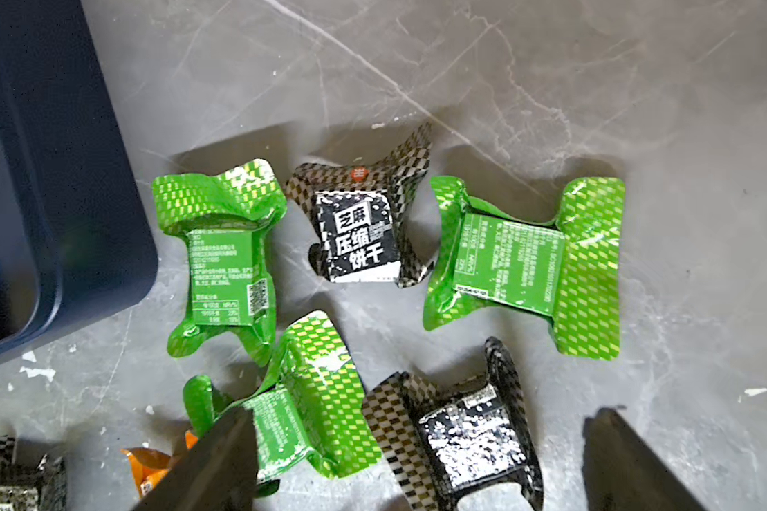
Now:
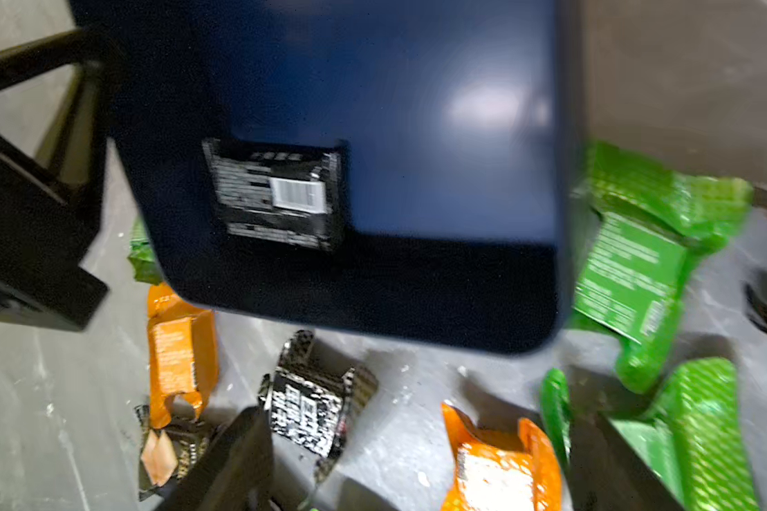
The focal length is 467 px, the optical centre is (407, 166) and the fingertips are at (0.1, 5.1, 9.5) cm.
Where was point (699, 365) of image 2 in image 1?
[300, 324]
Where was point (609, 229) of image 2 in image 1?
[196, 245]
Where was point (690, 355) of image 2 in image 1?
[298, 318]
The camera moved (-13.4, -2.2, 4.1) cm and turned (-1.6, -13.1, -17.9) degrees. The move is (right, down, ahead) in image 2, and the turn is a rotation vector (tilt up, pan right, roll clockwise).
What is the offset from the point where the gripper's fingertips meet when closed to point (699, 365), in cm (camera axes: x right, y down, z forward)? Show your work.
Match in image 1: (300, 324)
Lens distortion: small
With the camera's turn undone = (300, 324) rotated by (1.6, 13.1, 17.9) degrees = (368, 282)
Parallax in x = 368 - 699 = -331 px
Pixels from centre = 368 - 407 = -39 px
Depth = (focal length × move right - pixels from centre × move ahead) / parallax = (467 × (-13.4) - (-39) × 4.1) / (-331) = (-6257.8 - (-159.9)) / (-331) = -6097.9 / (-331) = 18.4 cm
Right of the camera ≈ 11.5 cm
Down from the camera ≈ 7.3 cm
From the fingertips = (right, down, depth) - fingertips = (11.5, 7.3, 18.4) - (0.1, 5.1, 9.5) = (11.4, 2.2, 8.9) cm
Would the fingertips close on that exact spot? no
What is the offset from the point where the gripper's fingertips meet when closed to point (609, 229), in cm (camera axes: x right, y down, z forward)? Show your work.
Match in image 1: (196, 245)
Lens distortion: small
With the camera's turn undone = (196, 245) rotated by (1.6, 13.1, 17.9) degrees = (303, 179)
Parallax in x = 303 - 609 = -306 px
Pixels from centre = 303 - 407 = -104 px
Depth = (focal length × move right - pixels from centre × move ahead) / parallax = (467 × (-13.4) - (-104) × 4.1) / (-306) = (-6257.8 - (-426.4)) / (-306) = -5831.4 / (-306) = 19.1 cm
Right of the camera ≈ 8.2 cm
Down from the camera ≈ 2.4 cm
From the fingertips = (right, down, depth) - fingertips = (8.2, 2.4, 19.1) - (0.1, 5.1, 9.5) = (8.1, -2.7, 9.6) cm
Would the fingertips close on that exact spot? no
